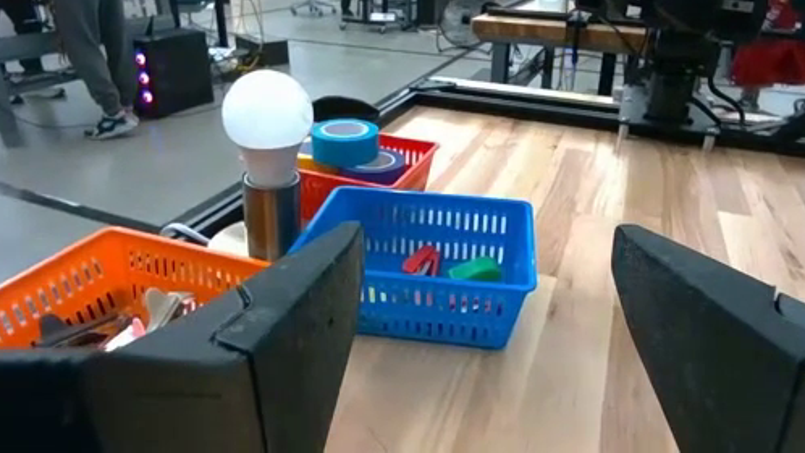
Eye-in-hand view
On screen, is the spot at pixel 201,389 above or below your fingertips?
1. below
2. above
1.
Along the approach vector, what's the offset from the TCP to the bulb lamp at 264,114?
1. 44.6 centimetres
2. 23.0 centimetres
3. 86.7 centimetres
2.
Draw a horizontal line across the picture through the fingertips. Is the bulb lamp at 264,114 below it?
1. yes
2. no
2.
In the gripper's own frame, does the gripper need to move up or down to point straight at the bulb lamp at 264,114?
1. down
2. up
1.
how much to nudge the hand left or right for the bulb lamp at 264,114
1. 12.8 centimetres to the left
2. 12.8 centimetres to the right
1.
